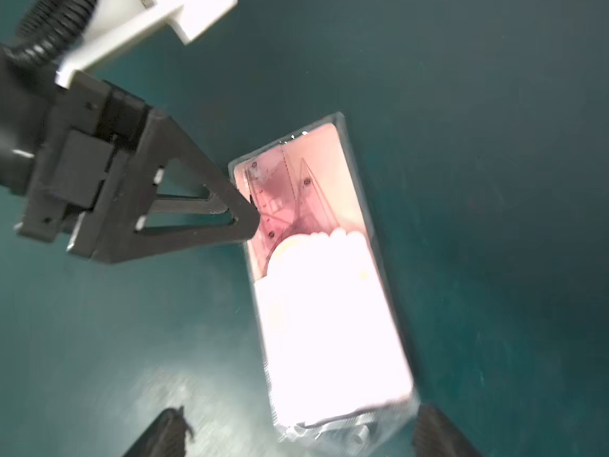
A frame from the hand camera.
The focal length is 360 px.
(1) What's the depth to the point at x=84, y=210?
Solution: 5.6 in
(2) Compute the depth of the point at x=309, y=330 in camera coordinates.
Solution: 8.6 in
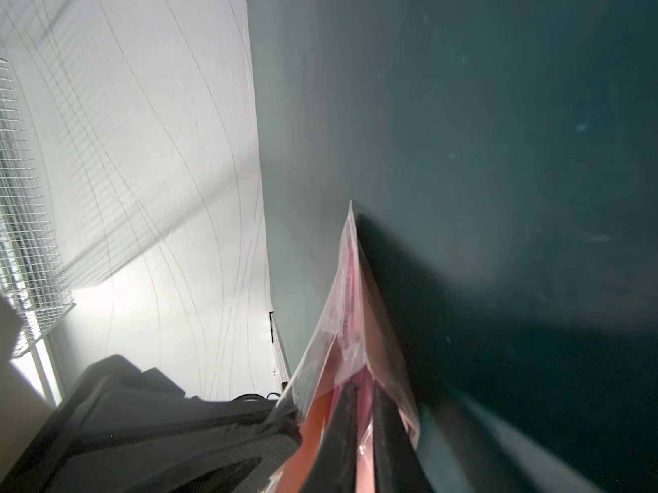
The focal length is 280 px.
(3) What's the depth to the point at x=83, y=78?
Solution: 19.7 in
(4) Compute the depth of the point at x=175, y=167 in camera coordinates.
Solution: 22.6 in
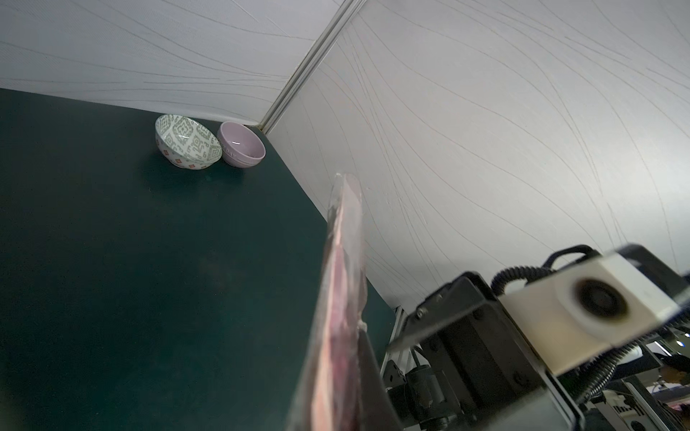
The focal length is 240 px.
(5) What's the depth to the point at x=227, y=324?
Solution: 14.6 in
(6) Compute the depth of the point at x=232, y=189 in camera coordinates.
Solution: 21.5 in
